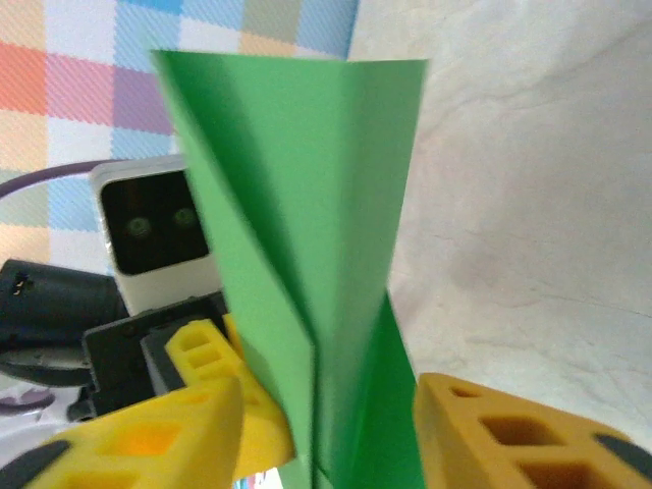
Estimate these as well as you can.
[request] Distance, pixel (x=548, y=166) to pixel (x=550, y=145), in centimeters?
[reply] ~1.4 cm.
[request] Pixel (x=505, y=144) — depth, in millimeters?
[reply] ~297 mm.
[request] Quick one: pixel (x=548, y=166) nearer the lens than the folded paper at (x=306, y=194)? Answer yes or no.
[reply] No.
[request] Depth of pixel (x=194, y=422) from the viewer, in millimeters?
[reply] ~69 mm.
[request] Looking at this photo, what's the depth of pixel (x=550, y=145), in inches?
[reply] ~10.2 in.
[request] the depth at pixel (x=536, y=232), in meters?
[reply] ~0.264 m.
